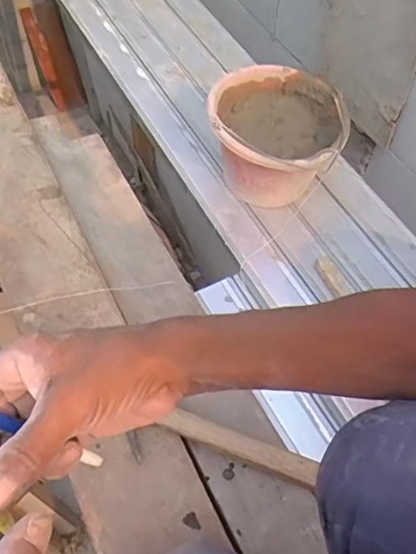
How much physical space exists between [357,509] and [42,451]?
0.589ft

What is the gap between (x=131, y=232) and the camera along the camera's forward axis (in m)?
0.899

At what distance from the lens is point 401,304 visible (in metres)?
0.350

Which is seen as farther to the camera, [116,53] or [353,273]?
[116,53]

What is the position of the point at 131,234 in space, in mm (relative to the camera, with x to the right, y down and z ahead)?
(-129, -72, 897)

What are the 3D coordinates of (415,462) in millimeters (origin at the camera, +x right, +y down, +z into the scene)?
(119, 106, 295)

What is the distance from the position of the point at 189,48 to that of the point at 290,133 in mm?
489

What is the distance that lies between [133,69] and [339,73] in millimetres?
537

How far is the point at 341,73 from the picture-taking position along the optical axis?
52.65 inches

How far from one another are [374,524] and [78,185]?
807 millimetres

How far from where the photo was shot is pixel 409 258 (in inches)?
35.09

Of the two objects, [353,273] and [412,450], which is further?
[353,273]

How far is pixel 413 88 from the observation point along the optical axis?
1130 millimetres

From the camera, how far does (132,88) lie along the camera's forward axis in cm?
113.8

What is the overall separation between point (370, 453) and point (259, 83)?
79.9cm

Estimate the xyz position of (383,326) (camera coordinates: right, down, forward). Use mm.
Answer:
(116, 33, 340)

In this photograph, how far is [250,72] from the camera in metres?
0.960

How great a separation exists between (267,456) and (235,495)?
0.063 meters

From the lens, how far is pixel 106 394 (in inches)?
11.99

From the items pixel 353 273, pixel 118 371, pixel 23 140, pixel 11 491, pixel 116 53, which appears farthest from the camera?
pixel 116 53

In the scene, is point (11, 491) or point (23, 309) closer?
point (11, 491)

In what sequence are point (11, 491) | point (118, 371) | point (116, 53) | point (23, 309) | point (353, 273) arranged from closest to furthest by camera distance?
point (11, 491)
point (118, 371)
point (23, 309)
point (353, 273)
point (116, 53)

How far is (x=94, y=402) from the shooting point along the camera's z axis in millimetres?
301
